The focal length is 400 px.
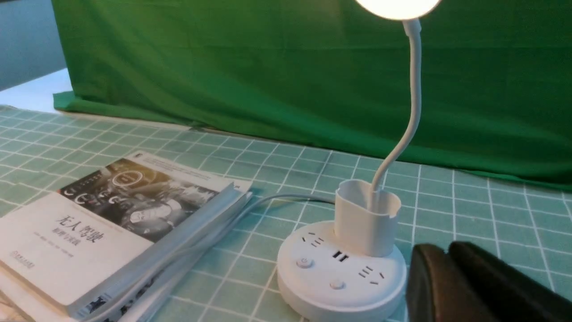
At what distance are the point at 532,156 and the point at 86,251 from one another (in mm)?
579

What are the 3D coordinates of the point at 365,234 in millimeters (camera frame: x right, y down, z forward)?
(73, 68, 417)

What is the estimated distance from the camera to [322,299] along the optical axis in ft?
1.242

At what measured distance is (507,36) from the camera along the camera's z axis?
0.517 meters

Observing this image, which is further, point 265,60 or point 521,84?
point 265,60

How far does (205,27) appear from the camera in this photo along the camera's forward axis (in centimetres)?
65.6

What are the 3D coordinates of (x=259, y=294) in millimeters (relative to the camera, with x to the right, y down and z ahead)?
(-35, 130, 419)

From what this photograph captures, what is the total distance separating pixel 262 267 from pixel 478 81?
1.251 feet

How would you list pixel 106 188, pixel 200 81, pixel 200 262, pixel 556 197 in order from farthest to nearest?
pixel 200 81 > pixel 556 197 > pixel 106 188 > pixel 200 262

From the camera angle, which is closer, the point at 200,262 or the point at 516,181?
the point at 200,262

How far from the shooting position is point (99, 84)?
0.770 meters

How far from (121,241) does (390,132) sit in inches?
16.13

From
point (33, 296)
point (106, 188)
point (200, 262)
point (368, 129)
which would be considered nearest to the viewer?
point (33, 296)

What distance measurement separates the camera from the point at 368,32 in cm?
57.0

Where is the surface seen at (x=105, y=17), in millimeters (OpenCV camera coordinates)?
(-326, -262, 706)

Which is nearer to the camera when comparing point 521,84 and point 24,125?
point 521,84

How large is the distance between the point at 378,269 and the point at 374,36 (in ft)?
1.081

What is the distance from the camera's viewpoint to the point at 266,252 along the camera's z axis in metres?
0.471

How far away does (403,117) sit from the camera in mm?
611

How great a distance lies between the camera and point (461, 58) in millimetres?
549

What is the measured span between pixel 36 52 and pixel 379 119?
114.7 centimetres

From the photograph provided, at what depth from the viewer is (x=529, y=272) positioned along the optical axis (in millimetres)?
436

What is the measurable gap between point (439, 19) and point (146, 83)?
1.648 feet
